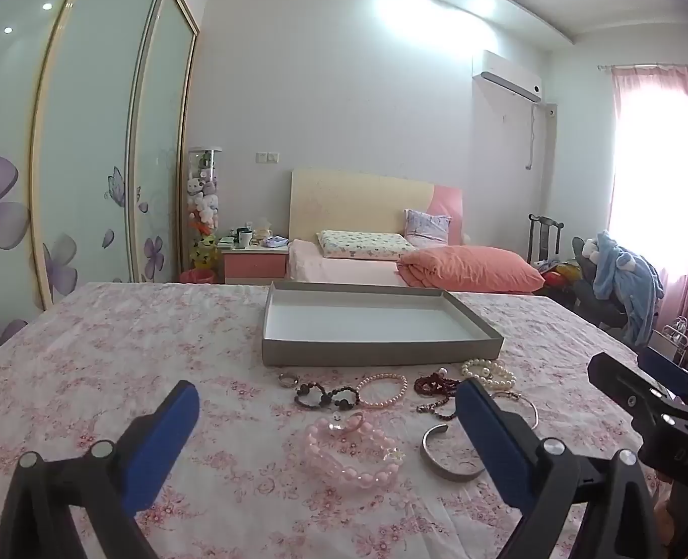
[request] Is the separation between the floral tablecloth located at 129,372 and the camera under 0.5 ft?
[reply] Nope
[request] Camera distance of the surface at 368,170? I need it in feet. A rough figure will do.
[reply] Roughly 8 ft from the viewpoint.
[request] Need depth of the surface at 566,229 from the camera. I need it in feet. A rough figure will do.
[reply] It's roughly 8 ft from the lens.
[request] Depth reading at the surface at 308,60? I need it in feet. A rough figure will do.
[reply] About 7 ft from the camera.
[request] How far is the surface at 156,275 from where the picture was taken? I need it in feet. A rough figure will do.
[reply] Estimated at 6 ft.
